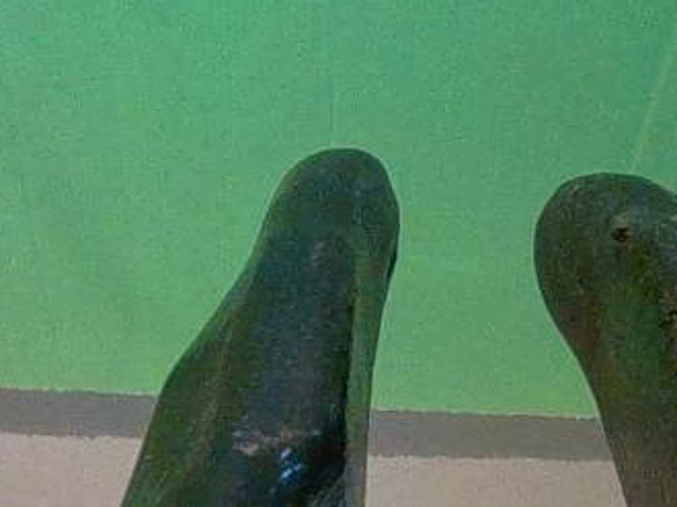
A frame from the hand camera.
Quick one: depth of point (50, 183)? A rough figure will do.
Roughly 14 in.
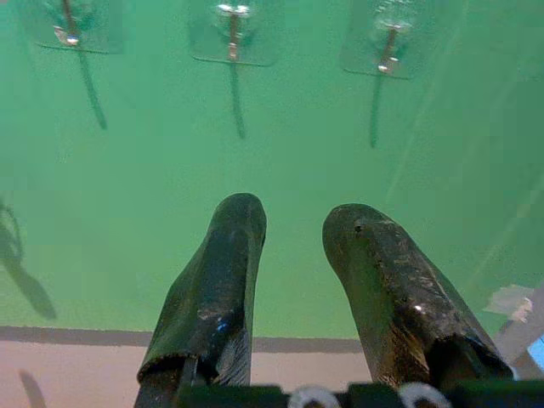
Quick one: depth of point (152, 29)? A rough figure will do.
Roughly 8 in.
